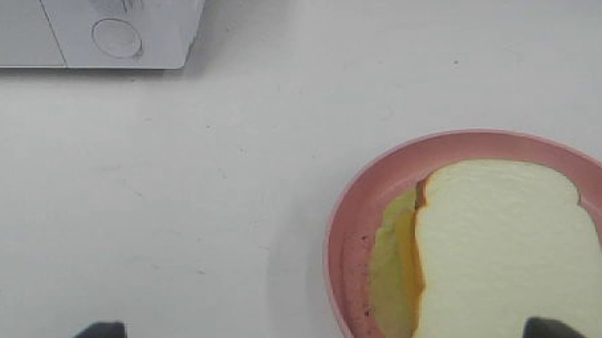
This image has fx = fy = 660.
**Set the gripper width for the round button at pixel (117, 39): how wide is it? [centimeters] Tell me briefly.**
The span of the round button at pixel (117, 39) from edge to edge is 3.5 centimeters.

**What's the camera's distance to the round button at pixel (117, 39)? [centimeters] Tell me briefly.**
Measured from the camera, the round button at pixel (117, 39) is 50.0 centimeters away.

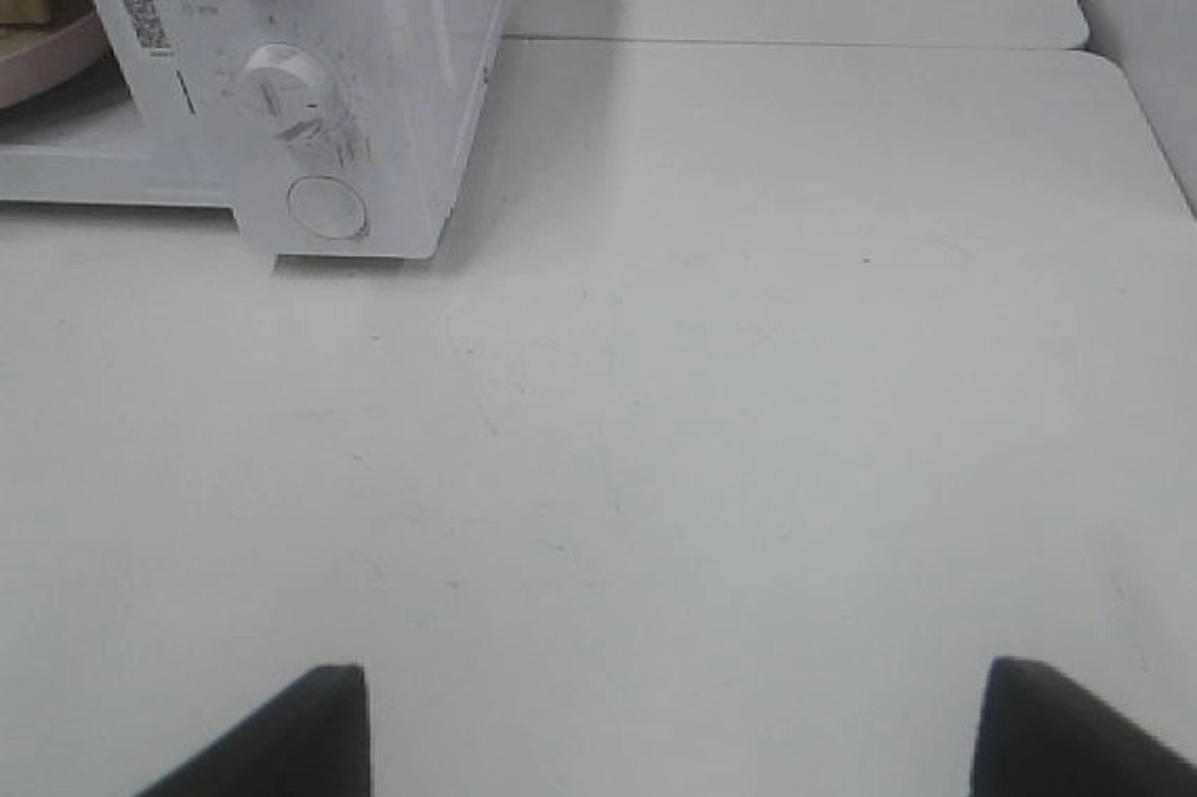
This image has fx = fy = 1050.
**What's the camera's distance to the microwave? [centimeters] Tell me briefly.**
Measured from the camera, the microwave is 44.5 centimeters away.

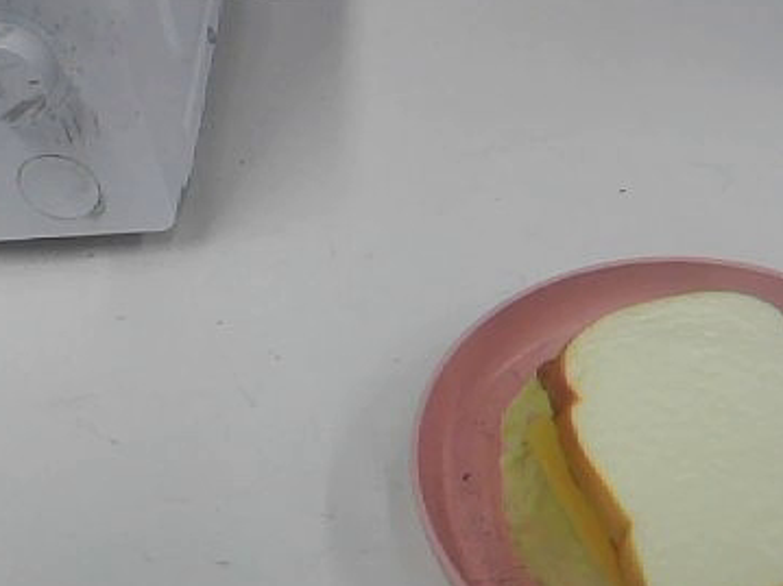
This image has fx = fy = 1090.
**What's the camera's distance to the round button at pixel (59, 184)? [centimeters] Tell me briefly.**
Measured from the camera, the round button at pixel (59, 184) is 49.8 centimeters away.

